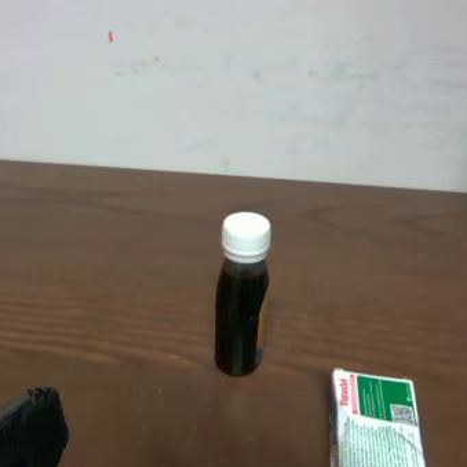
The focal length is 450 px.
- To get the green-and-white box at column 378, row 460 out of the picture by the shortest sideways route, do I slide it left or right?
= right
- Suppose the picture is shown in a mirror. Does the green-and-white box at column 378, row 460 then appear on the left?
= yes
